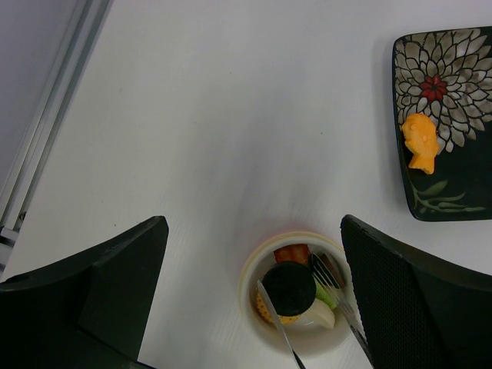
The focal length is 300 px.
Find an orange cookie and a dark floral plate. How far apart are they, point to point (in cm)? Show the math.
Orange cookie: pixel (419, 128), depth ≈ 29.2 cm
Dark floral plate: pixel (443, 67), depth ≈ 31.3 cm
Gap in the image plane ≈ 7.8 cm
Depth gap = 31.3 - 29.2 = 2.1 cm
Straight-line distance = sqrt(gap in the image plane^2 + depth gap^2) = sqrt(7.8^2 + 2.1^2) = 8.1 cm
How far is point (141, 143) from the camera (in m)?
0.33
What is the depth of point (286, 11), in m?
0.33
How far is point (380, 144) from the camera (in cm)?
32.4
